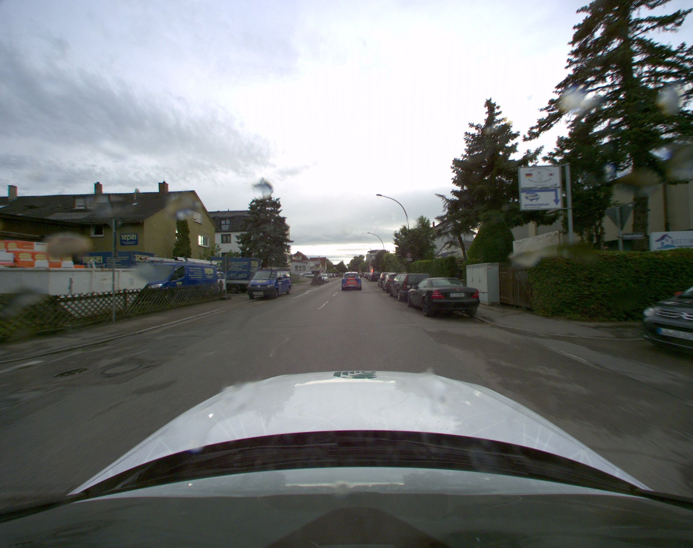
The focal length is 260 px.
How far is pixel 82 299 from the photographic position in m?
8.45

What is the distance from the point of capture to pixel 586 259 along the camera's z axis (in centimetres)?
698

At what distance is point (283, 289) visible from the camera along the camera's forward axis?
63.7 ft

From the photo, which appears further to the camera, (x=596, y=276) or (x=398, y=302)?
(x=398, y=302)

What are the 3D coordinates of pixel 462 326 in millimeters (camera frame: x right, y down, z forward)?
(2931, 1417, 6840)

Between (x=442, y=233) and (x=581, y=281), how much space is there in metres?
14.1

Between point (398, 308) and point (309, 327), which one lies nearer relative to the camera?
point (309, 327)

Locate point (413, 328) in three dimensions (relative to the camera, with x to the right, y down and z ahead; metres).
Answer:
(1.60, 1.41, 6.67)

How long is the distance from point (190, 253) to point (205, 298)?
40.4 feet

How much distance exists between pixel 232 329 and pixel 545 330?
828 cm

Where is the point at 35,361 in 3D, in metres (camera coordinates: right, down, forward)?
(-6.69, 1.85, 5.49)

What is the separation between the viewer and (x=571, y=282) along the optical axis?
726 centimetres

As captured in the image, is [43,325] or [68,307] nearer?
[43,325]

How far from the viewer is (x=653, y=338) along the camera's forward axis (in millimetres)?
4816

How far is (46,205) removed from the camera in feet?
84.8

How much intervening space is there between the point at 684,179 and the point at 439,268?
1089 cm

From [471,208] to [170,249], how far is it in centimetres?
2686

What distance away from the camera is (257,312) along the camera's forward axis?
10725 millimetres

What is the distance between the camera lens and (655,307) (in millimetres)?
4855

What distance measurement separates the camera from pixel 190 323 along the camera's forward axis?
8882mm

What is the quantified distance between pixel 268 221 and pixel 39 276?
897 inches

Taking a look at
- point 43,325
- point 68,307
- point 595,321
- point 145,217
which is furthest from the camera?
point 145,217

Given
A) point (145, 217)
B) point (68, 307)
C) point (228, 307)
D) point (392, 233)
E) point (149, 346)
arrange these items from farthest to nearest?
point (392, 233) → point (145, 217) → point (228, 307) → point (68, 307) → point (149, 346)
